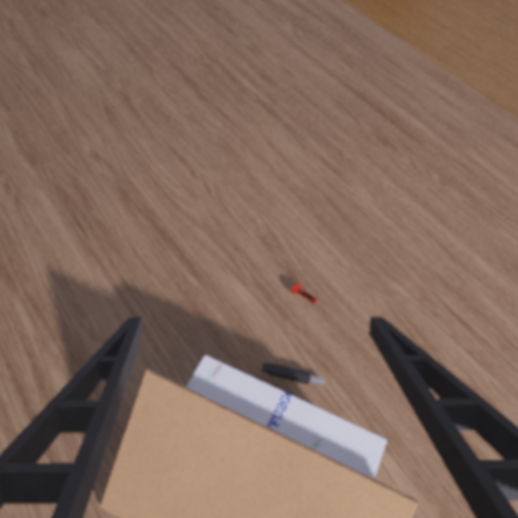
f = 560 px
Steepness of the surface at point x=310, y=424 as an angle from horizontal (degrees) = 0
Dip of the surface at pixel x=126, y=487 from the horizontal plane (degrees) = 48
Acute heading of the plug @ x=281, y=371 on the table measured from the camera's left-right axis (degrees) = 12
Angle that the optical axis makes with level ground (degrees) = 51
